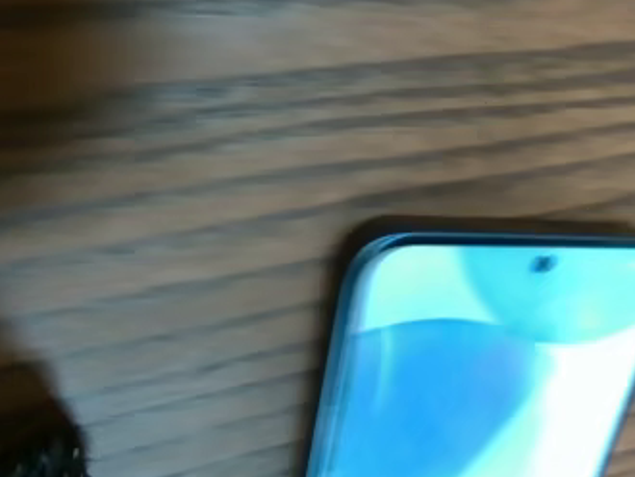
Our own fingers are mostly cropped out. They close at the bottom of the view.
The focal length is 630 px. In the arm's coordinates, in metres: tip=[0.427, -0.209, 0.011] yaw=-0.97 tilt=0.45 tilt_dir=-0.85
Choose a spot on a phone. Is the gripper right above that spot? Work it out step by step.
Phone: pixel (499, 314)
Spot straight below the gripper: (339, 405)
Offset right in the picture: about 0.032 m
Offset up in the picture: about 0.011 m
Picture right, in the arm's axes = (cos(yaw), sin(yaw)) = (cos(-0.97), sin(-0.97)) = (0.565, -0.825)
Picture up, in the arm's axes = (-sin(yaw), cos(yaw)) = (0.825, 0.565)
Move = offset right * picture right + offset up * picture up = 0.032 * (0.565, -0.825) + 0.011 * (0.825, 0.565) = (0.027, -0.020) m
New position = tip + move = (0.427, -0.209) + (0.027, -0.020) = (0.454, -0.229) m
Length of the move = sqrt(0.027^2 + (-0.020)^2) = 0.034 m
Lined up (within 0.02 m)? 0.034 >= 0.02, so no
